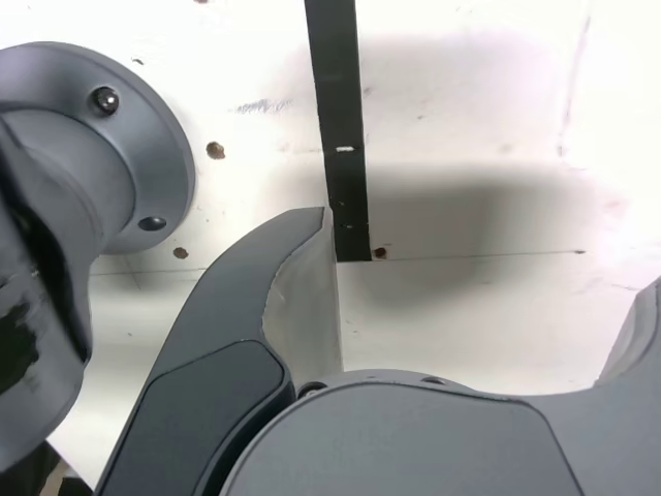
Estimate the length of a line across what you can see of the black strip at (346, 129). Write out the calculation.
Actual span ≈ 2.0 cm
Opposite edges: (320, 132), (362, 128)
Span in the image = √((362 - 320)² + (132 - 128)²) = 42 px
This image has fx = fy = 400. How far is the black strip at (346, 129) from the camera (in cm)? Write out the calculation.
Distance from the camera = focal length · actual span / span in the image = 400 · 2.0 / 42 = 19.0 cm
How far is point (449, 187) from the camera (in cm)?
20.3
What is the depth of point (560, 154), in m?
0.191
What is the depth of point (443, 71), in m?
0.171
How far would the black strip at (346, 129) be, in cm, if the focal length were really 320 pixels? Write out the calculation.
Distance from the camera = focal length · actual span / span in the image = 320 · 2.0 / 42 = 15.2 cm
